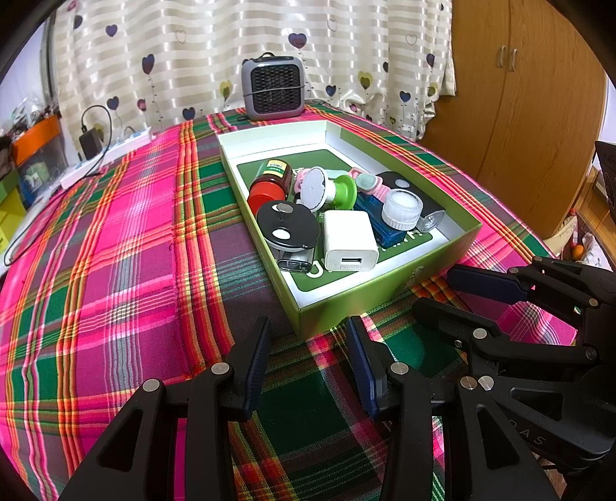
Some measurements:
The depth offset of point (288, 159) relative to point (179, 288) is 11.6 centimetres.
Point (347, 155) appears at a camera distance of 26.5 centimetres.
The actual distance between point (182, 404) and point (179, 288) is close to 10.0 centimetres.
